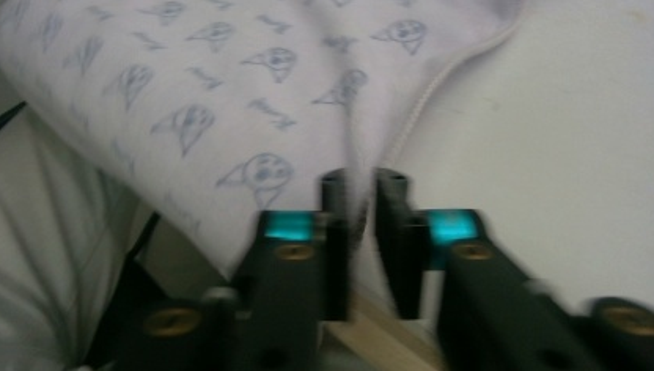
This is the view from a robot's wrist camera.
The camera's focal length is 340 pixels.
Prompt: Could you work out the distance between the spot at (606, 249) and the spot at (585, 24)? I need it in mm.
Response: I'd say 126 millimeters.

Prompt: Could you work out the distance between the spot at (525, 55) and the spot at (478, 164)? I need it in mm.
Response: I'd say 73 millimeters.

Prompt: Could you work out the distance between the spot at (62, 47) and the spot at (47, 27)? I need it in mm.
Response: I'd say 22 millimeters.

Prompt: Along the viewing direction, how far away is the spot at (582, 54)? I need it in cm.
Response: Close to 16.4 centimeters.

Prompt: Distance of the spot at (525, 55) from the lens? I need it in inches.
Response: 6.6 inches or so.

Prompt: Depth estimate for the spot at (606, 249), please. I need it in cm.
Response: Depth: 11.5 centimeters.

